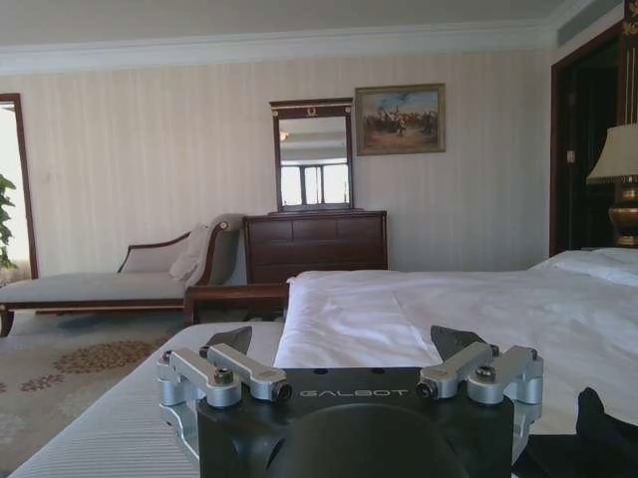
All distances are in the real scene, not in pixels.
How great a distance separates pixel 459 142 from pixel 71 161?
3546 mm

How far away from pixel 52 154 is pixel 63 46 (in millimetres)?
963

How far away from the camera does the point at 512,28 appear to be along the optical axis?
342.0 centimetres

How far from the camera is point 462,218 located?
3.584 m

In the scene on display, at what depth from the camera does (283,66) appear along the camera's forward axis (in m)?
3.487

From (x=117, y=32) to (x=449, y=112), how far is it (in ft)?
9.640

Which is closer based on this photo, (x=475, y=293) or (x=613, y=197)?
(x=475, y=293)

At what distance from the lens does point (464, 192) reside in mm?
3564

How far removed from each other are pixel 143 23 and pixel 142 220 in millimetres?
1654

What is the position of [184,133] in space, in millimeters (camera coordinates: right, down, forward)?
(-1235, -1009, 3547)

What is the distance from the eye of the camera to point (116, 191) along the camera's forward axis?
11.804 ft

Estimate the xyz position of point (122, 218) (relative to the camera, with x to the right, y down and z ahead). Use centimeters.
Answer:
(-184.3, -24.5, 361.7)

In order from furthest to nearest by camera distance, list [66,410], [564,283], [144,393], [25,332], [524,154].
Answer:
[524,154] → [25,332] → [66,410] → [564,283] → [144,393]

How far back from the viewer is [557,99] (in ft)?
10.960

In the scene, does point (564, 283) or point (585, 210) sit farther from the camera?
point (585, 210)

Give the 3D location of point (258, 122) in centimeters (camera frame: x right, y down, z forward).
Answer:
(-56.2, -110.1, 353.1)

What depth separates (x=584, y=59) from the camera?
302.6 centimetres

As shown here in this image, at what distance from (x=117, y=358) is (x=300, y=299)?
1.784 metres

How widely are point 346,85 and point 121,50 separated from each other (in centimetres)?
204.5

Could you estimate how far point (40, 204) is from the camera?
11.868 feet

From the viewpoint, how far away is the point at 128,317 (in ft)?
11.195

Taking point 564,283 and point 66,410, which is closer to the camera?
point 564,283

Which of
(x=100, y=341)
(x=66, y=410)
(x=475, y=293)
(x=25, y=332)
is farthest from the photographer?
(x=25, y=332)
